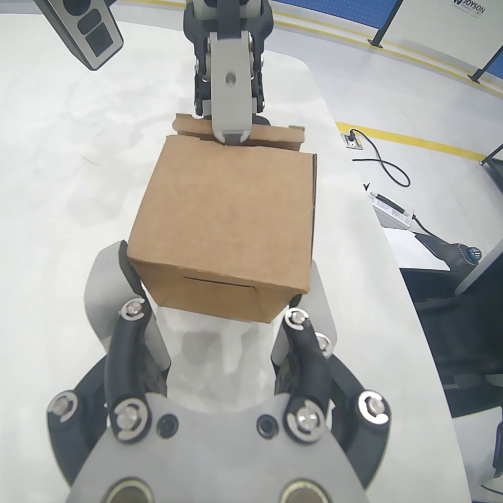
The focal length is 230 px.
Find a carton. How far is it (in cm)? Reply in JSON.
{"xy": [226, 210], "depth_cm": 10.5}
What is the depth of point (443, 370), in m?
0.48
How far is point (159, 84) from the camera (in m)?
0.29
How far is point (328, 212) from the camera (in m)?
0.25
